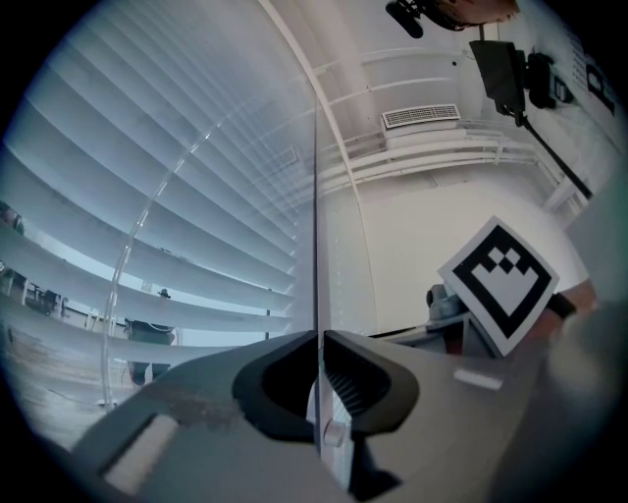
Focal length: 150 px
In this photo, of point [430, 197] and point [406, 303], the one closer to the camera is point [406, 303].
A string stretched from point [433, 280] to point [430, 197] would measure 1.1 m.
The distance of point [415, 231] from point [432, 139] is about 1.1 m.
In the real scene, point [406, 303] and point [420, 244] are separated by 0.6 m, point to point.
From where the picture was taken, point [432, 139] is about 1.2 m away.
